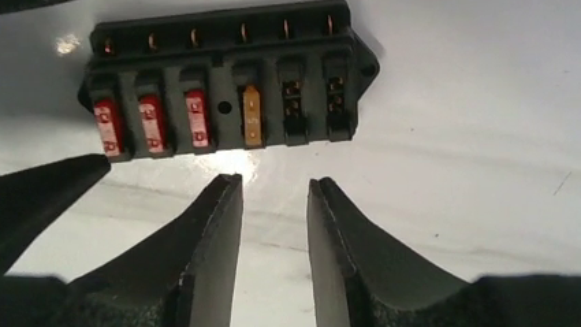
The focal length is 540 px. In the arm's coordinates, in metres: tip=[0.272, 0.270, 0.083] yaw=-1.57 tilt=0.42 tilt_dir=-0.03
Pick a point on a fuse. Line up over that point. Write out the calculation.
Fuse: at (196, 99)
Going straight down, the gripper lands at: (266, 113)
Offset right in the image ≈ -0.024 m
Offset up in the image ≈ 0.006 m
Image right, in the arm's axes = (cos(yaw), sin(yaw)) = (cos(-1.57), sin(-1.57)) = (0.001, -1.000)
Image up, in the arm's axes = (-sin(yaw), cos(yaw)) = (1.000, 0.001)
Move = offset right × image right + offset up × image up = -0.024 × (0.001, -1.000) + 0.006 × (1.000, 0.001) = (0.006, 0.024) m
Target = tip + move = (0.272, 0.270) + (0.006, 0.024) = (0.278, 0.294) m
Length of the move = √(0.006² + 0.024²) = 0.025 m
Lined up to begin with (within 0.02 m)? 0.025 ≥ 0.02, so no
